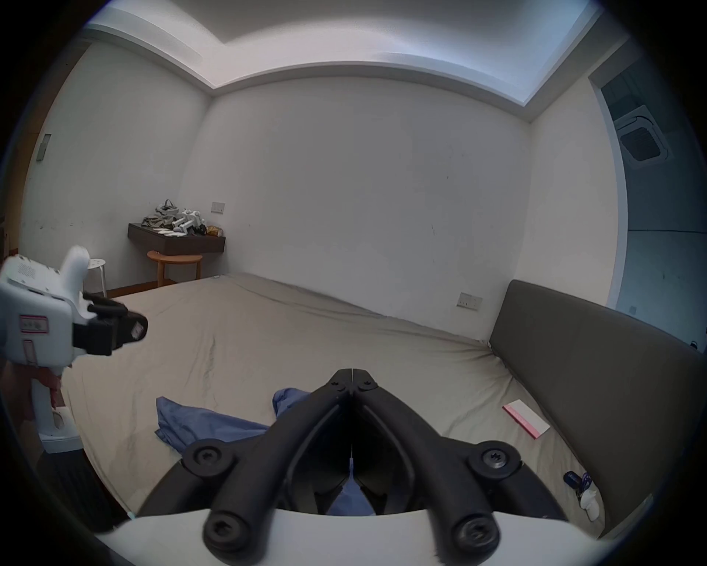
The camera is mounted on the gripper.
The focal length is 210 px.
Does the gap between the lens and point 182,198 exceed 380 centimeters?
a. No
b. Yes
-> a
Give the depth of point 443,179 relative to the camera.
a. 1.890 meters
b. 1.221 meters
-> b
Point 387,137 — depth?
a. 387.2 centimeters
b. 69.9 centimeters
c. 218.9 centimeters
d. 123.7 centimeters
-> d
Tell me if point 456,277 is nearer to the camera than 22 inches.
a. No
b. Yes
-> a
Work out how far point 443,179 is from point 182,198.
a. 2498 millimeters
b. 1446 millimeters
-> a
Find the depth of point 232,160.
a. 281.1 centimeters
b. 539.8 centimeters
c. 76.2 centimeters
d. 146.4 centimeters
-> d
